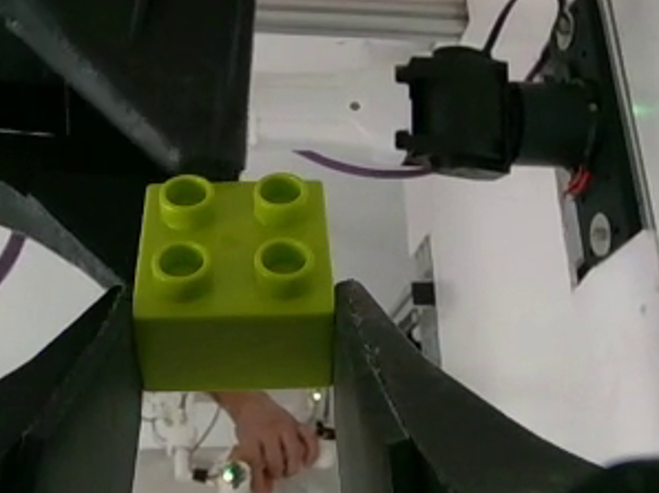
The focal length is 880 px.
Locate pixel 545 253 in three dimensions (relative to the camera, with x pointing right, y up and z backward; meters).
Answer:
(0.178, -0.004, -0.739)

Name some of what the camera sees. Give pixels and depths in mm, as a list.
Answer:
- lime-green lego (235, 279): 144 mm

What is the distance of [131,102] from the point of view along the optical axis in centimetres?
16.6

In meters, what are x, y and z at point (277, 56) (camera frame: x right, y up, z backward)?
(-0.059, 0.213, -0.966)

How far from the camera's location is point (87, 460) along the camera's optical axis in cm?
9.9

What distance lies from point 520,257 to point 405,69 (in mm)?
272

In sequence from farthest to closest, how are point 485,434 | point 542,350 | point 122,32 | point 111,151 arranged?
1. point 542,350
2. point 111,151
3. point 122,32
4. point 485,434

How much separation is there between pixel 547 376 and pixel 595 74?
25.1 cm

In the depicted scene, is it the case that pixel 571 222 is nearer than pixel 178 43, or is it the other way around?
pixel 178 43

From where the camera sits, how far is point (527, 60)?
2.536ft

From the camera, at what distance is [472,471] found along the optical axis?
0.07 metres

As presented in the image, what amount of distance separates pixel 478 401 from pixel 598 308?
572 mm

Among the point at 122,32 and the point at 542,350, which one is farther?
the point at 542,350

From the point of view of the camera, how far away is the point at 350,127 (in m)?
0.59

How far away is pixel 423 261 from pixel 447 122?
577mm

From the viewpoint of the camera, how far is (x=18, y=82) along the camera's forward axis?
0.23 m

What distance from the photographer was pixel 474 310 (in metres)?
0.94

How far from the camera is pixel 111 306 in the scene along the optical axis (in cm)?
12.9
